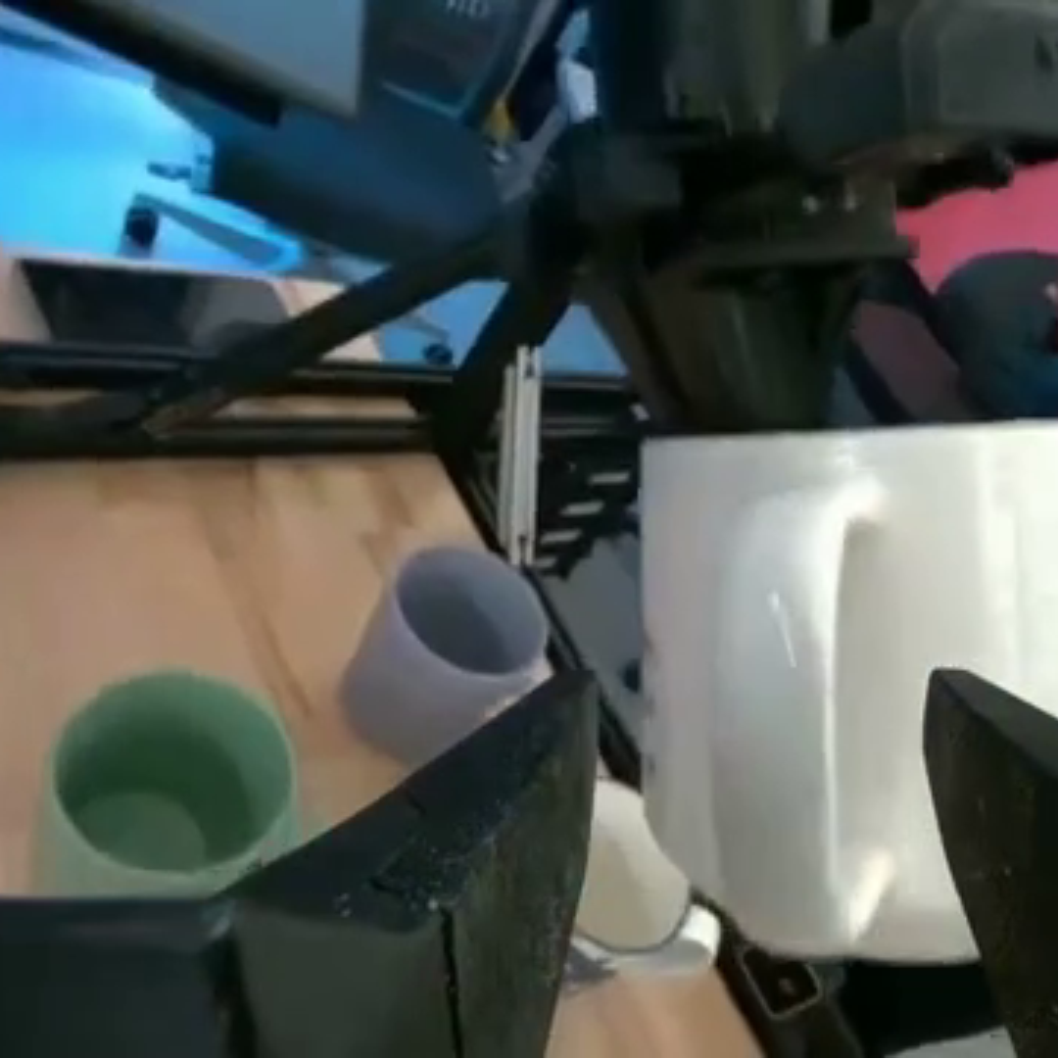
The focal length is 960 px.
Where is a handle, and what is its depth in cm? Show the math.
Location: (800, 897)
Endpoints: (794, 493), (801, 948)
Apparent span = sqrt((801 - 794)^2 + (948 - 493)^2) = 455 px
Physical span: about 6.8 cm
Distance = focal length * physical span / apparent span = 960 * 6.8 / 455 = 14.3 cm
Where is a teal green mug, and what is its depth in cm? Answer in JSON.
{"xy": [168, 797], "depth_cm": 44.2}
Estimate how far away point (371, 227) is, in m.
1.715
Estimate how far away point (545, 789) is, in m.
0.078
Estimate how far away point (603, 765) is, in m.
0.620
